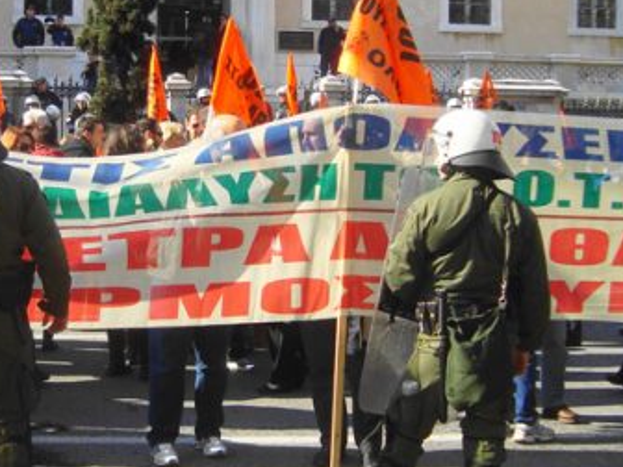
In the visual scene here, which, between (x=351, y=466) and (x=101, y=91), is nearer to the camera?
(x=351, y=466)

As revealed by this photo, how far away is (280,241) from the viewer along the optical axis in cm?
719

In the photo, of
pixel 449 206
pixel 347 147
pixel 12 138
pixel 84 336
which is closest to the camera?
pixel 449 206

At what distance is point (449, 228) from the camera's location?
5690mm

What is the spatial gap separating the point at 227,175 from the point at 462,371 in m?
2.04

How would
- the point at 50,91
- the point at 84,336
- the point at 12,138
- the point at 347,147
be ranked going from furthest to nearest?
the point at 50,91
the point at 84,336
the point at 12,138
the point at 347,147

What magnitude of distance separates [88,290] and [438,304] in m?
2.27

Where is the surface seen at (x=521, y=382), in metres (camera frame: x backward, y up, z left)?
(-8.00, -0.86, -1.21)

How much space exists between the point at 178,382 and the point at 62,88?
50.6ft

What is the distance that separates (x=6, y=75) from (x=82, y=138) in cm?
1281

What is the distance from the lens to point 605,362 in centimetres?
1109

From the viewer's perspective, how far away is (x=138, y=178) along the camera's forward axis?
23.8 ft

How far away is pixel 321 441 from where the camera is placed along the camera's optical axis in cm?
754

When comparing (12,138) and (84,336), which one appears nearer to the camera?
(12,138)

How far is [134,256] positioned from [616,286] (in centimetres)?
265

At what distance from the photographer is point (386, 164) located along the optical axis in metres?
7.21

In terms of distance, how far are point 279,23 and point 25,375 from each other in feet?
85.0

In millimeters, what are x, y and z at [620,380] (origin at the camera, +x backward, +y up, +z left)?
(-10024, -1054, -2202)

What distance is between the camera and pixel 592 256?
762 cm

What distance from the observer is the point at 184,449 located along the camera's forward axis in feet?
25.1

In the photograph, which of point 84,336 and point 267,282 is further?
point 84,336

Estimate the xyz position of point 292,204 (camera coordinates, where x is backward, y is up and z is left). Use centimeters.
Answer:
(-721, 15, 10)

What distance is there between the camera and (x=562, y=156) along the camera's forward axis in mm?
7569
